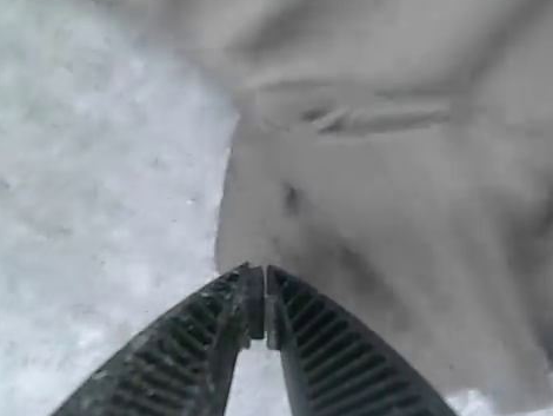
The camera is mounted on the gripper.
Checking: how far is the surface at 235,51 from my camera right now (millimeters)? A rough figure will do.
128 mm.
Find the depth of the surface at 521,179. (Unit: millimeters) A rough figure will do.
134 mm.
From this vantage point, how far off is the surface at 148,97 (millimeters)? A rough figure will do.
135 mm.
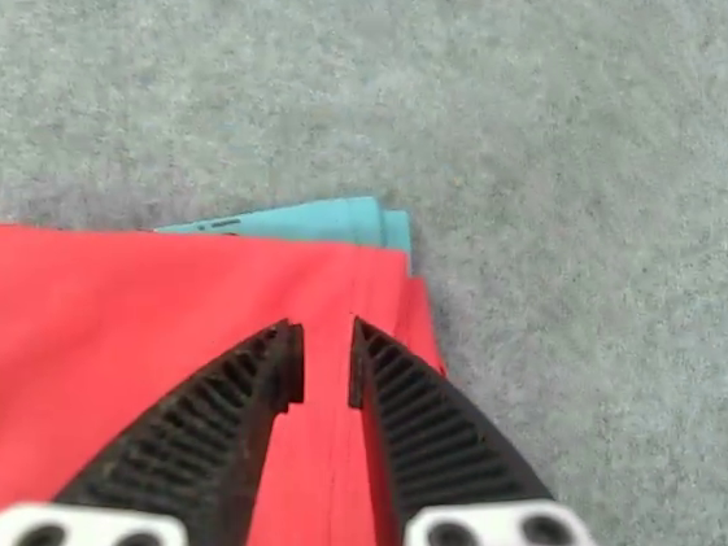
Checking: how far is the surface at 195,18 from my camera right now (millimeters)? A rough figure will do.
251 mm.
Find the depth of the surface at 380,309. (Unit: millimeters) A rough figure will do.
233 mm.
From this vantage point, how far off is the surface at 243,101 (millimeters)? A rough figure will do.
253 mm.
